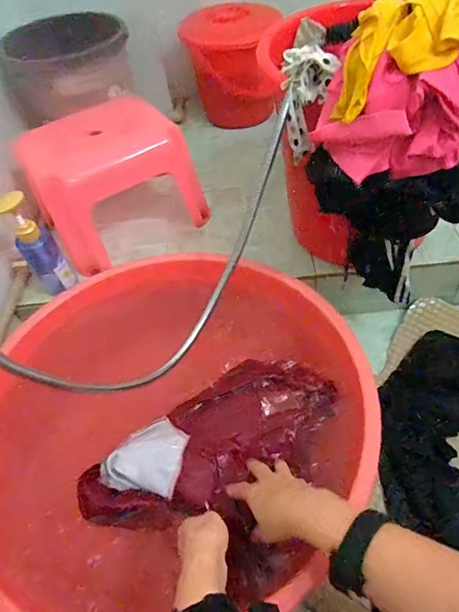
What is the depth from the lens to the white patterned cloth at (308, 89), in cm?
54.9
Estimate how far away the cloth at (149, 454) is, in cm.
58.7
